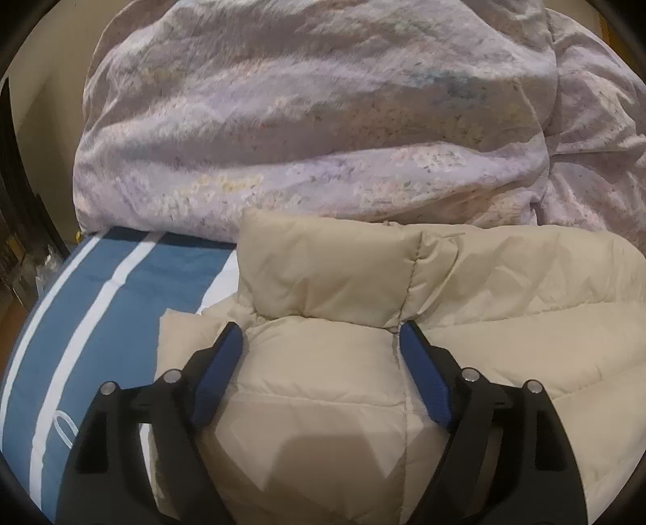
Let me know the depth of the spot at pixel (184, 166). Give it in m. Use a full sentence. From where the picture was taken, the spot at pixel (184, 166) is about 0.191 meters away.
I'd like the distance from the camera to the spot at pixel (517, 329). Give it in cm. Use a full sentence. The range from the camera to the spot at pixel (517, 329) is 10.3 centimeters.
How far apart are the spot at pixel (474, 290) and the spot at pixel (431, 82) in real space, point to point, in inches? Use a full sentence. The distance separating the spot at pixel (474, 290) and the spot at pixel (431, 82) is roughly 5.6 inches.
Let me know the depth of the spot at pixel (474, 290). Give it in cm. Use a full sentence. From the lens, the spot at pixel (474, 290) is about 11.5 centimeters away.
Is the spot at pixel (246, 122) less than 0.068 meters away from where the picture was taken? no
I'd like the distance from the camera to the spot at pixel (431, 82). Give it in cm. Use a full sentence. From the viewpoint of this photo, the spot at pixel (431, 82) is 12.7 centimeters away.
